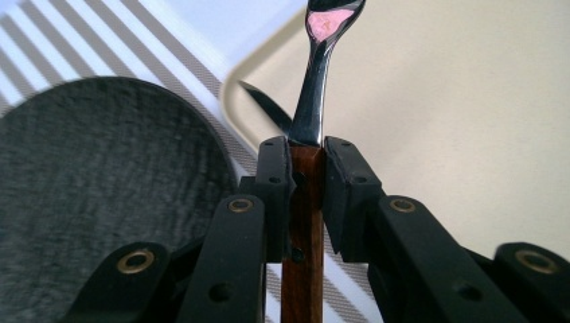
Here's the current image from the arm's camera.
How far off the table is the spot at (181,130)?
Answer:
The spot at (181,130) is 1.7 cm above the table.
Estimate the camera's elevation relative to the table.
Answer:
The lens's height over the table is 20.7 cm.
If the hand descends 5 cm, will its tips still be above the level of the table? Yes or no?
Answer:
Yes
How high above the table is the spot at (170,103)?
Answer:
Relative to the table, the height of the spot at (170,103) is 2.0 cm.
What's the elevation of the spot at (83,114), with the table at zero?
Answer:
The spot at (83,114) is 1.6 cm above the table.
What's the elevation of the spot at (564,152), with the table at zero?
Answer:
Measured up from the table, the spot at (564,152) is at 0.0 cm.
